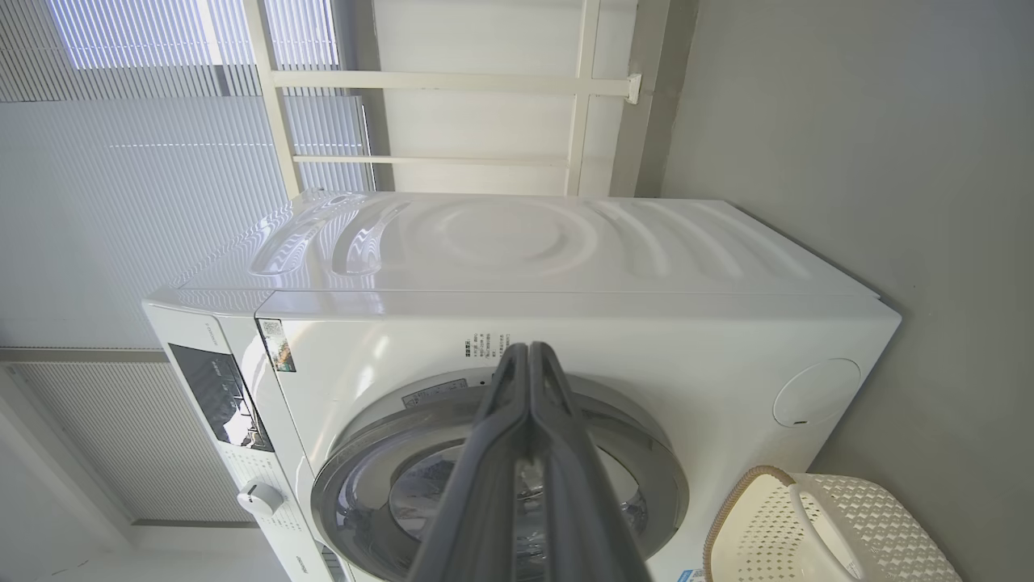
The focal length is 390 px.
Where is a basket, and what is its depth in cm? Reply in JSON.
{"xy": [773, 544], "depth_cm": 53.5}
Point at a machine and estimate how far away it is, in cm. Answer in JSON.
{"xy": [339, 328], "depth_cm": 37.6}
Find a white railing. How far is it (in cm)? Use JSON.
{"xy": [579, 86], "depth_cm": 100.5}
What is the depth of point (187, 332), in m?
0.386
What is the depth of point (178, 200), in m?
1.159
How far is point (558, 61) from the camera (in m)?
1.010
